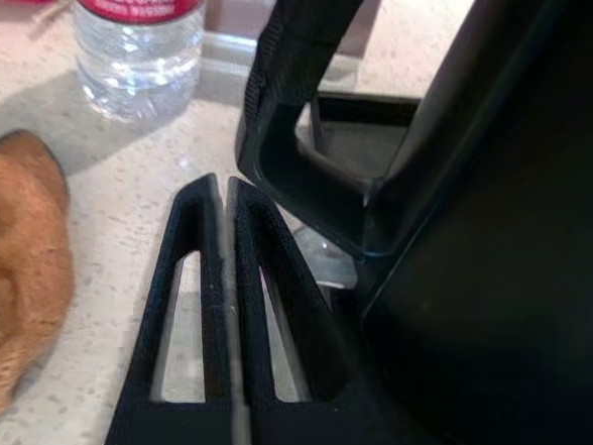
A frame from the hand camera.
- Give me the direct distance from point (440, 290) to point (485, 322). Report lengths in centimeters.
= 1.7
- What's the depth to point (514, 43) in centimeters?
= 17.2
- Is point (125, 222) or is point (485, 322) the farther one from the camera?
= point (125, 222)
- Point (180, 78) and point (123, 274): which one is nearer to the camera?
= point (123, 274)
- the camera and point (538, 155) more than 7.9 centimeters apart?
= Yes.
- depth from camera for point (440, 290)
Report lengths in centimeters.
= 21.8
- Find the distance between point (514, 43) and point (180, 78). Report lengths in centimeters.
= 18.9
